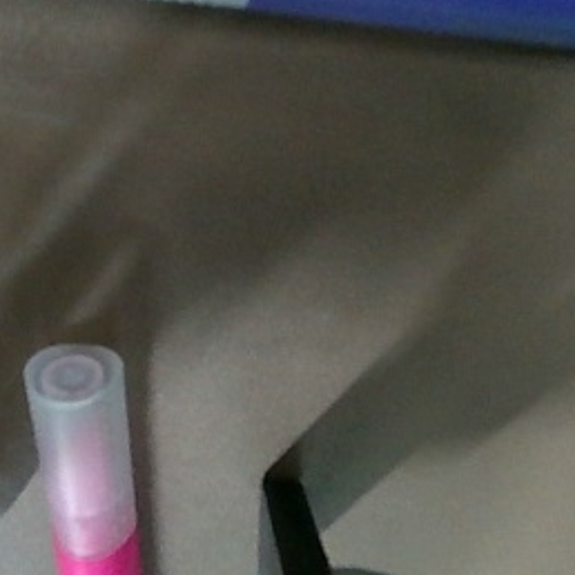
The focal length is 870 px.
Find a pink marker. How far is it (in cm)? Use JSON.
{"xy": [74, 382], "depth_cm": 13.6}
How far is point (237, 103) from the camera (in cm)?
11.8
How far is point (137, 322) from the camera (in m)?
0.14
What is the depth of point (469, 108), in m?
0.12
